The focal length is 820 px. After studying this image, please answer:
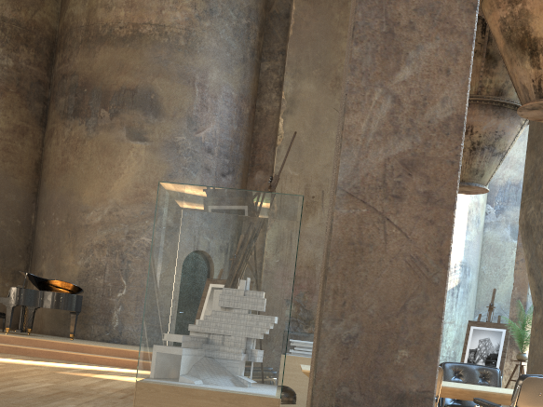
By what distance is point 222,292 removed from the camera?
104ft

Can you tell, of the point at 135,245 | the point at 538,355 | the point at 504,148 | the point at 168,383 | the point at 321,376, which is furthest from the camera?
the point at 168,383

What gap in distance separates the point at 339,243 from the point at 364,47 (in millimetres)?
1016

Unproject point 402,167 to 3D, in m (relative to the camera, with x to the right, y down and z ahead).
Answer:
(0.66, -0.18, 4.29)

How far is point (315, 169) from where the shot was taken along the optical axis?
1137 centimetres

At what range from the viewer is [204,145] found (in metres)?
18.6

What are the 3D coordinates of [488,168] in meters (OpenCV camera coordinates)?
(3.45, -0.53, 13.53)

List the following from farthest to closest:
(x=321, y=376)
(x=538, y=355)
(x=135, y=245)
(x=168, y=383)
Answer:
1. (x=168, y=383)
2. (x=135, y=245)
3. (x=538, y=355)
4. (x=321, y=376)

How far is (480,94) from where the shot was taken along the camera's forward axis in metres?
13.1

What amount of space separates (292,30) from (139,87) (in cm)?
737

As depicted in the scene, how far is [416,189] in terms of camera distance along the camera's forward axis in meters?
4.26

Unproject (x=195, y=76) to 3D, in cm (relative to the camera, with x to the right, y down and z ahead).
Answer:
(-171, -278, 1864)

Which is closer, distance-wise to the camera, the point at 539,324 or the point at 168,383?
the point at 539,324

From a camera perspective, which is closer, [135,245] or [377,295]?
[377,295]

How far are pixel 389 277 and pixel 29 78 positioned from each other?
1700 cm

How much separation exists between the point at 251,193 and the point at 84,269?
1153 inches

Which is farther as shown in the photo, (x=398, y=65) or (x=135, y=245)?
(x=135, y=245)

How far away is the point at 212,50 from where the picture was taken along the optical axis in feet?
62.1

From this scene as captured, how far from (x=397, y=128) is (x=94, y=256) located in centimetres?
1430

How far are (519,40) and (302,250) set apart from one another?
3.83m

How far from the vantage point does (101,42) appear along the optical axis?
18676 millimetres

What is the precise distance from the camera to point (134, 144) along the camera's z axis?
1813 cm

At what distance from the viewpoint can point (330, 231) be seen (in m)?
4.25
